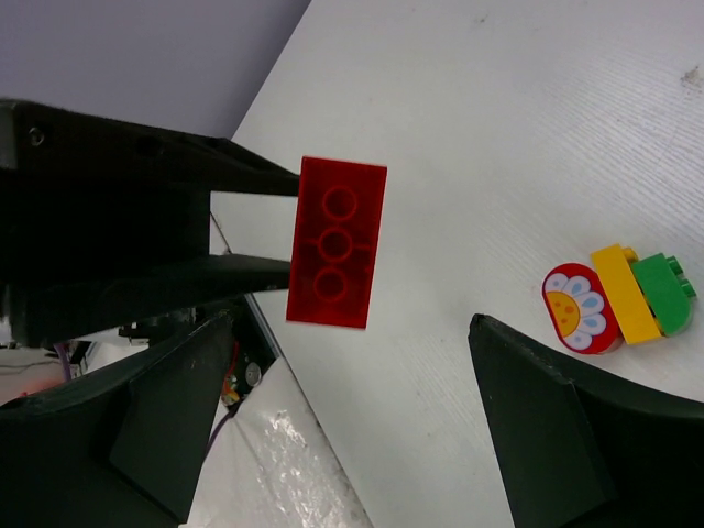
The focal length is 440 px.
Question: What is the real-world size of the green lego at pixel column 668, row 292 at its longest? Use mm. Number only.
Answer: 45

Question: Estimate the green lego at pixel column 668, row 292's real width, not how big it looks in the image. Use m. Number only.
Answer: 0.026

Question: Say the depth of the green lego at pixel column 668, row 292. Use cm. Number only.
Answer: 25.8

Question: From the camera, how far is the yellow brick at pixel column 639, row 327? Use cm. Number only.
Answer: 26.5

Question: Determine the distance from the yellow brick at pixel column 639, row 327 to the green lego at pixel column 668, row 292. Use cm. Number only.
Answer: 2.6

